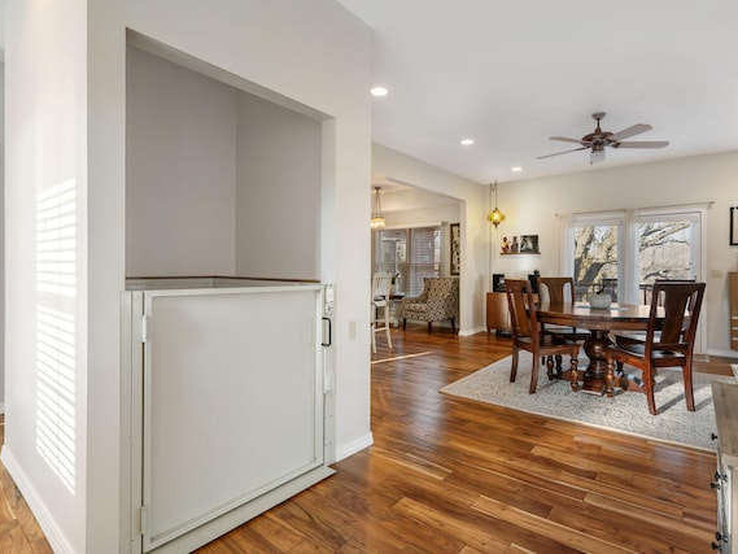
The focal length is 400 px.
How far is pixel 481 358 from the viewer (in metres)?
5.00

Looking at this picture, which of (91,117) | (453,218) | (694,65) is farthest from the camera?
(453,218)

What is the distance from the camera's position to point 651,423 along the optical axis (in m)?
2.84

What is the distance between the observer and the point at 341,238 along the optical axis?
2.39 meters

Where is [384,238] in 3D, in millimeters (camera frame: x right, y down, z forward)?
(336, -814, 8415)

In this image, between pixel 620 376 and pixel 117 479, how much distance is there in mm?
4051

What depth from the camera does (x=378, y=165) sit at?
508 cm

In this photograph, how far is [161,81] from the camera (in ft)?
9.59

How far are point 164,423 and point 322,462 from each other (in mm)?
960

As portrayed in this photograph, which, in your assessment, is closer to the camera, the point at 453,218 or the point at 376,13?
the point at 376,13

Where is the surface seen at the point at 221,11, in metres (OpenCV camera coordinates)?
(-0.65, -1.17, 1.81)

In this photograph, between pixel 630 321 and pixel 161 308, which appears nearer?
pixel 161 308

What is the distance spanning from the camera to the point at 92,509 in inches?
58.4

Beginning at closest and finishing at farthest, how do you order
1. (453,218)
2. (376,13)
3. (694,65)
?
1. (376,13)
2. (694,65)
3. (453,218)

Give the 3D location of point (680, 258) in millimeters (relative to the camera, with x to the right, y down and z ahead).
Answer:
(4338, -254, 5438)

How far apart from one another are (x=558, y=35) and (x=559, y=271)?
4476 mm

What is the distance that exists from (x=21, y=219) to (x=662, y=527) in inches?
133

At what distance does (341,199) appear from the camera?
2.40 metres

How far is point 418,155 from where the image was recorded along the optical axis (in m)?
5.49

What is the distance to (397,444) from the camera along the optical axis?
8.52 ft

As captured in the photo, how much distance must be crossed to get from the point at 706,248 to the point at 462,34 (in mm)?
4761

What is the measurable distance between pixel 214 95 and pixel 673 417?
425 centimetres

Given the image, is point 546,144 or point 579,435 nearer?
point 579,435
